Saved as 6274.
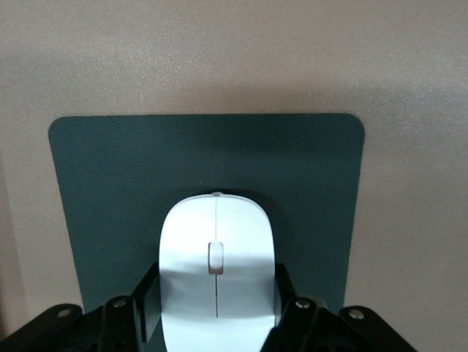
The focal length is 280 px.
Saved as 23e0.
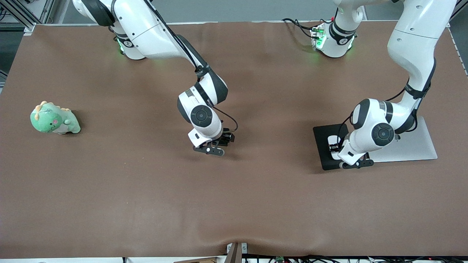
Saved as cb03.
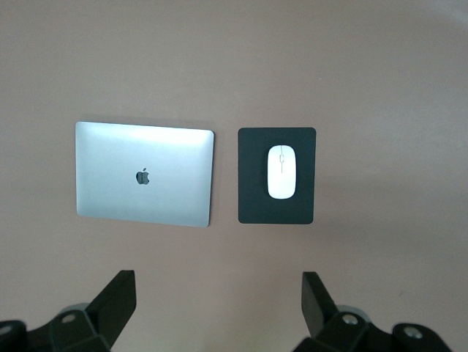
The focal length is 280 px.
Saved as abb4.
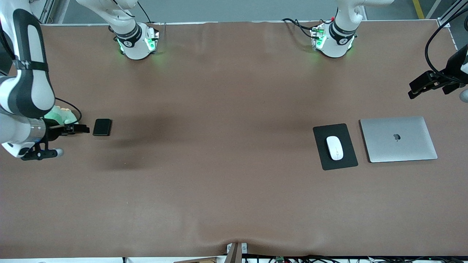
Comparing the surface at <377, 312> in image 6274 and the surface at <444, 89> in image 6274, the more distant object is the surface at <377, 312> in image 6274.
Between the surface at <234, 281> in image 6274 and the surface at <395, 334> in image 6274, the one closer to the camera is the surface at <395, 334> in image 6274.
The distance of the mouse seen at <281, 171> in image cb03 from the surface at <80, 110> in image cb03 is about 458 millimetres.
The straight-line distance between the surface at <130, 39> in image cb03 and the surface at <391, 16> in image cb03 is 535 millimetres.
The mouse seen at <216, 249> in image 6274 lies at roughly 134 millimetres from the camera.
